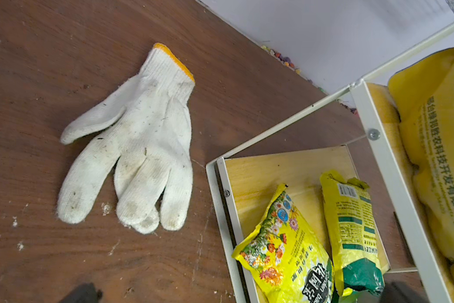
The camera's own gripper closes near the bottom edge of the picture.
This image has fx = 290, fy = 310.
1. How far apart sideways are the gripper tips and the yellow-and-green fertilizer bag at (283, 253), and in what direction in inches? Tell me briefly.
My estimate is 1.9 inches to the right.
2. how much further does the gripper need to advance to be level with the yellow-and-green fertilizer bag at (283, 253)
Measure in inches. Tell me briefly.
5.9 inches.
